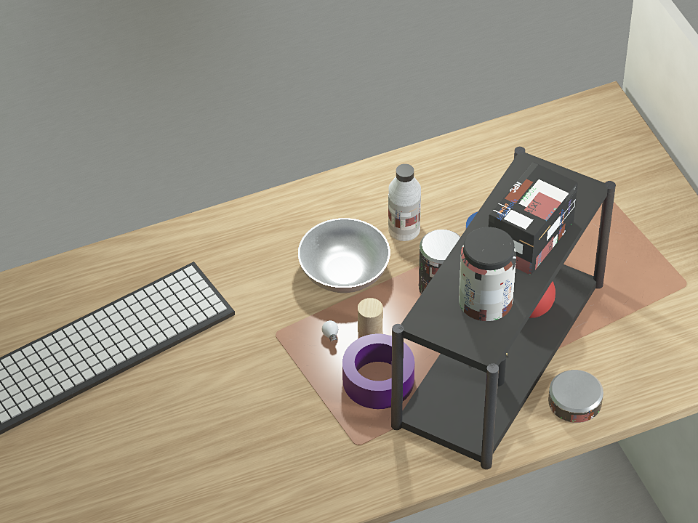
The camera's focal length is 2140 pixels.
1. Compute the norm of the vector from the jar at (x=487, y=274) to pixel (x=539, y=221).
0.15 meters
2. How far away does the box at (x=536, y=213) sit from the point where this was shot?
3.21 meters
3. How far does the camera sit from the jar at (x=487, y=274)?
3.10 meters
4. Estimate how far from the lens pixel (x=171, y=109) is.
5.16 meters
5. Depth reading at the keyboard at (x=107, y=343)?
3.46 meters
